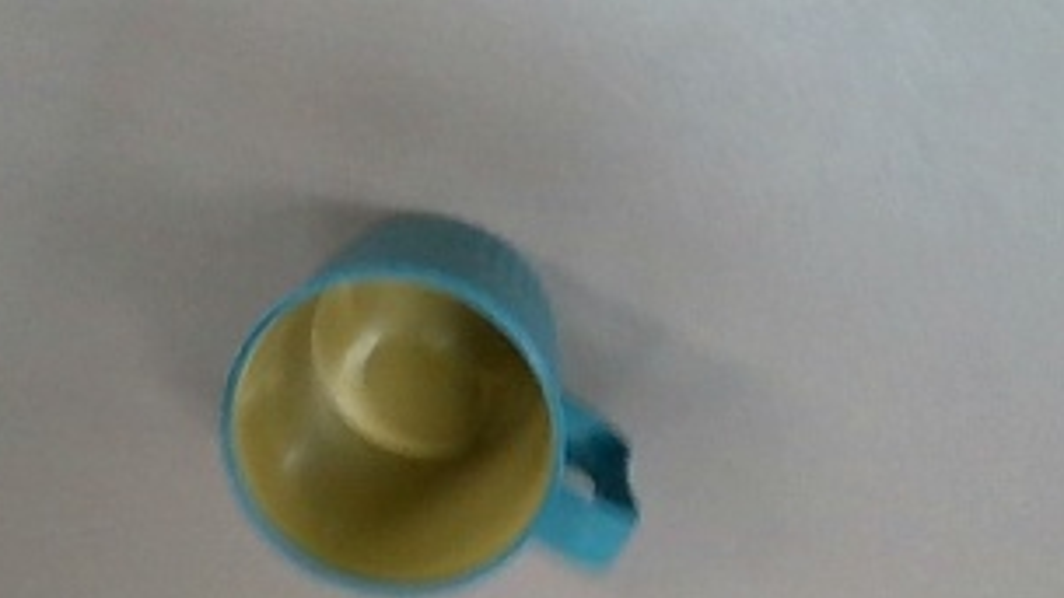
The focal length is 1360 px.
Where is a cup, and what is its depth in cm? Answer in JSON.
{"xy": [407, 442], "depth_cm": 40.5}
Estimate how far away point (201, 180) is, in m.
0.396
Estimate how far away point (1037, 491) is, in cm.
38.9
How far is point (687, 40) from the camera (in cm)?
36.6
